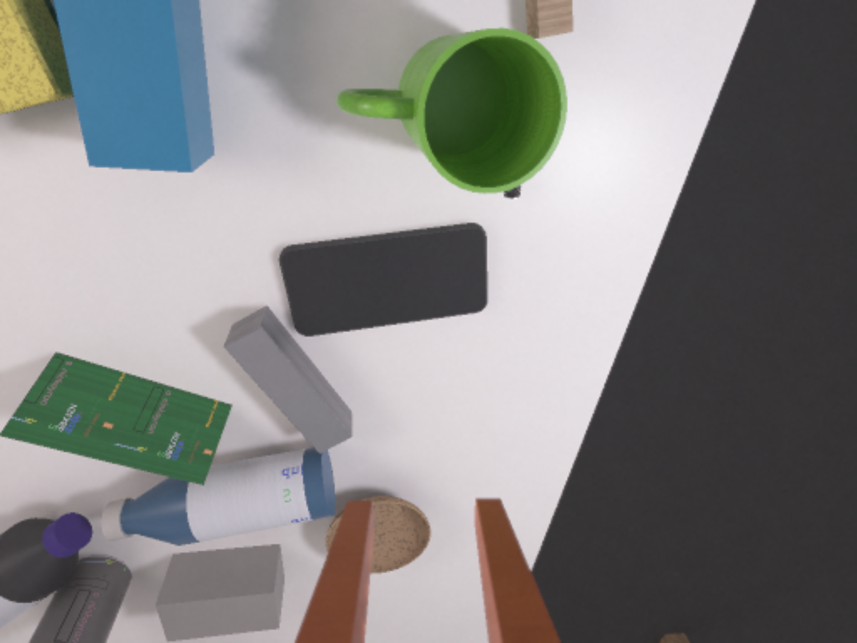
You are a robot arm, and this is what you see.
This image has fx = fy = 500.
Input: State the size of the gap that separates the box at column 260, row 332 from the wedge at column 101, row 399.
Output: 4.4 cm.
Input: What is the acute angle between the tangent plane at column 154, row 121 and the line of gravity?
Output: 90 deg.
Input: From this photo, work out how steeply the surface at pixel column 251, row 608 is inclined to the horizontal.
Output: 0 deg.
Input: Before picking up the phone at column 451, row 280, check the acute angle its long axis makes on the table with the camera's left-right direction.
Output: 4 deg.
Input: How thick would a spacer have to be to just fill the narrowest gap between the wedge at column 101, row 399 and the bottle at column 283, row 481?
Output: 2.1 cm.
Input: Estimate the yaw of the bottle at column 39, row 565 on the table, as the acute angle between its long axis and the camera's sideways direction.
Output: 35 deg.
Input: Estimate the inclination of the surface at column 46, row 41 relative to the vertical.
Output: 0 deg.
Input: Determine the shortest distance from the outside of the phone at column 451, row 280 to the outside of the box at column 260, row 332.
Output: 0.7 cm.
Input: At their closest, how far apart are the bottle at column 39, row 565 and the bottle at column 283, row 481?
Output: 2.1 cm.
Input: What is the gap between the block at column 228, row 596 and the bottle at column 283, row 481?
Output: 5.9 cm.
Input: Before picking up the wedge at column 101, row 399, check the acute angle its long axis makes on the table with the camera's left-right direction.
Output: 28 deg.
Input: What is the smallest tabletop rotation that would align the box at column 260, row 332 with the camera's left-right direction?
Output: 63 deg.
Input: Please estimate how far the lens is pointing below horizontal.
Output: 61 deg.
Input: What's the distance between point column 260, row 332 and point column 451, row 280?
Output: 13.8 cm.
